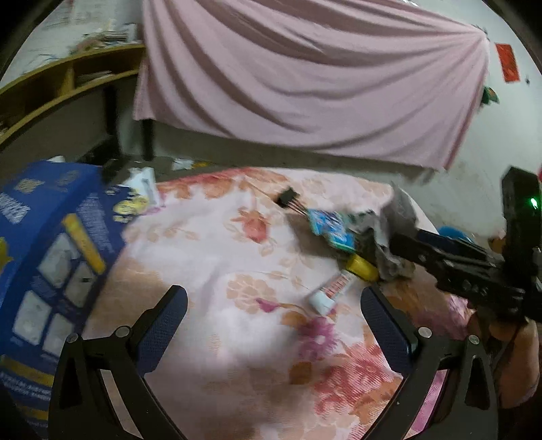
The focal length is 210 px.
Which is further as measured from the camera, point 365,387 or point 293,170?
point 293,170

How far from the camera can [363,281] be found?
0.167 metres

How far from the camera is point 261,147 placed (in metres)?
1.058

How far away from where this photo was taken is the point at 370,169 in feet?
3.627

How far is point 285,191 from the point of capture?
228mm

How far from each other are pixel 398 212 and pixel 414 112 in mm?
1025

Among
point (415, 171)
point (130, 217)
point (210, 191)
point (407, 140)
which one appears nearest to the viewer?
point (130, 217)

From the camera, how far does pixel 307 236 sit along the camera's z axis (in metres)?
0.198

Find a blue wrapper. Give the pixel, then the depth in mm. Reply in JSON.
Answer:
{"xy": [330, 228], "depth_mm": 171}

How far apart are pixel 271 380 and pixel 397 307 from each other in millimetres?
122

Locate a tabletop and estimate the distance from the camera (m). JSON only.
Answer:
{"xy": [210, 243], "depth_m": 0.159}

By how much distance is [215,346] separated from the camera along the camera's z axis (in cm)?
10.2

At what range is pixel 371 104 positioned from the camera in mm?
780

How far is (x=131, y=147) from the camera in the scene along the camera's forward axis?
40.11 inches

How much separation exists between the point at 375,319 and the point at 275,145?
3.118 feet

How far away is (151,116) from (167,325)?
111.0 centimetres

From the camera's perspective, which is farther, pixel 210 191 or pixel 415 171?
pixel 415 171

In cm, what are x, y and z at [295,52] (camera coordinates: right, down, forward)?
(10.4, -75.6, 65.1)

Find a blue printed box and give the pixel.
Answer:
[57, 257]

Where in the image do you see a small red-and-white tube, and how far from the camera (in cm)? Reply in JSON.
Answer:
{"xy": [330, 292], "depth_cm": 14.7}

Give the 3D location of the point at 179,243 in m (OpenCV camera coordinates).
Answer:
(-0.071, 0.012, 0.149)
